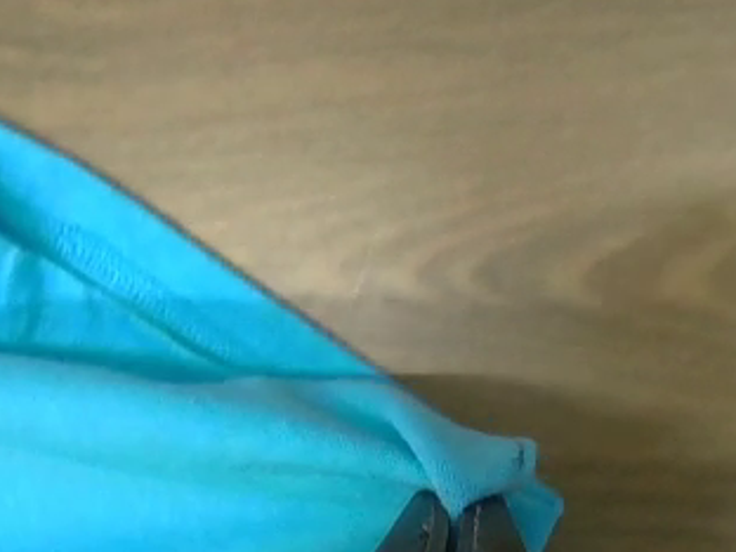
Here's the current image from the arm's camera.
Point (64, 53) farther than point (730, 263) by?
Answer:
Approx. 0.048 m.
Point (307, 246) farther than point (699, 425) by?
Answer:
Approx. 0.027 m.
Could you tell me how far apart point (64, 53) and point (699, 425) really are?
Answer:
Approx. 0.155 m.
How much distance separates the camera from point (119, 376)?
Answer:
Approx. 0.203 m.
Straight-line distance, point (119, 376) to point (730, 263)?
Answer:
Approx. 0.127 m.
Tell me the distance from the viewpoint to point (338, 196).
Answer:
Approx. 0.195 m.
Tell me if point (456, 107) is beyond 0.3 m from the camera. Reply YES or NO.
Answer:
NO.
